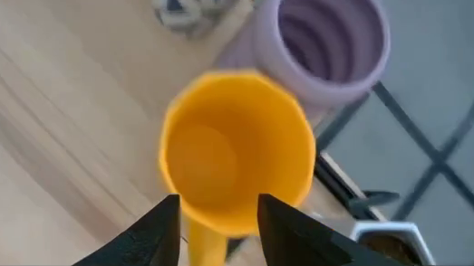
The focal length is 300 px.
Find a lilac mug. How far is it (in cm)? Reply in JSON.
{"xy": [343, 30], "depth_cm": 20.1}
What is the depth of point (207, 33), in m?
0.255
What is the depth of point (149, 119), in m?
0.242
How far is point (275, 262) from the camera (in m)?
0.090
